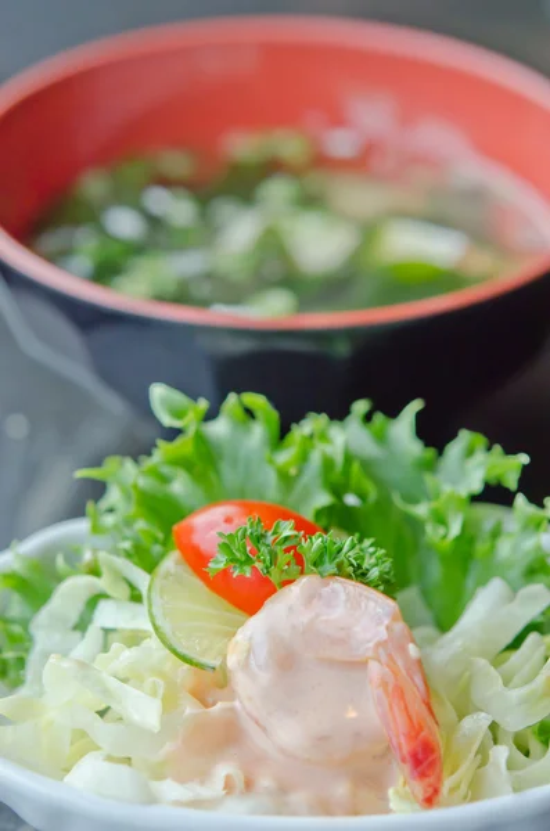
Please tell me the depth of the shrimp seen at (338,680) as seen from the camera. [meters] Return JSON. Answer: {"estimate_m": 0.405}
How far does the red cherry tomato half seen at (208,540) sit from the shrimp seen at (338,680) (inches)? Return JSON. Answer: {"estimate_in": 1.8}
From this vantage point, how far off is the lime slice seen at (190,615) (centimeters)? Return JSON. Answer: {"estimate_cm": 42.7}
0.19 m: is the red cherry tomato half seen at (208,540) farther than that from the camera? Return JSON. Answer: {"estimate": true}
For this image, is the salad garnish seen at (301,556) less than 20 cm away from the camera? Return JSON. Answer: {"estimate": false}
